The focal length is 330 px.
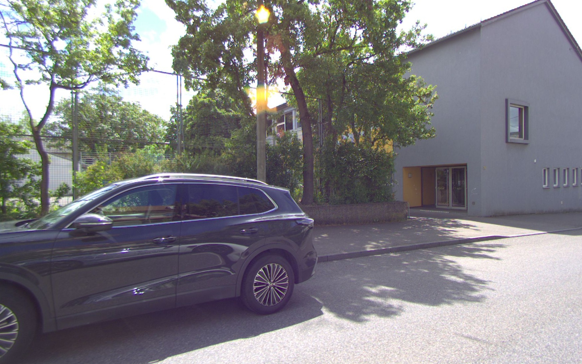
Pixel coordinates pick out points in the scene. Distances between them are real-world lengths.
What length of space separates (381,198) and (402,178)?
8612 mm

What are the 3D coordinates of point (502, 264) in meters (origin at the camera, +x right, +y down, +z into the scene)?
(4.32, 1.61, 6.72)

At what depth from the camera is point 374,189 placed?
14.0 meters

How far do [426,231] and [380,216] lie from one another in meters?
2.92

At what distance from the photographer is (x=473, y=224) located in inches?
531

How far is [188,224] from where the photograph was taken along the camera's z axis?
351 centimetres

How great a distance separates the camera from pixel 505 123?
19.0 meters

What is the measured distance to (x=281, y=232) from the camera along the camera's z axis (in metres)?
4.10

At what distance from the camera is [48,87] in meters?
7.93

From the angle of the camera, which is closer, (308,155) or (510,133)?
(308,155)

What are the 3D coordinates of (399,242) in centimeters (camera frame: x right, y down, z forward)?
(288, 154, 875)

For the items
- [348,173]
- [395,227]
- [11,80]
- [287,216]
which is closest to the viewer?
[287,216]

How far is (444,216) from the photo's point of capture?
15.9 meters

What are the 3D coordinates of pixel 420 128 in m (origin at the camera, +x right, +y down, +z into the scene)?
(6.40, -2.55, 16.40)

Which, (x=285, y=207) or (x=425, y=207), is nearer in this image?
(x=285, y=207)

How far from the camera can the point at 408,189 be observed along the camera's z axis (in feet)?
73.0

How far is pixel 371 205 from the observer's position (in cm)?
1347

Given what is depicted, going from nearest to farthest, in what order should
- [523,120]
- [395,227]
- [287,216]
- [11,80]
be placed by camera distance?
1. [287,216]
2. [11,80]
3. [395,227]
4. [523,120]

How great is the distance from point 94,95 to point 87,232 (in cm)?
807

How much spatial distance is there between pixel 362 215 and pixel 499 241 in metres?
4.74

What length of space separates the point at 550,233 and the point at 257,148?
10716 millimetres

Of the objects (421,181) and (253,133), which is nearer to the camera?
(253,133)

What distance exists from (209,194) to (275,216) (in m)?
1.48
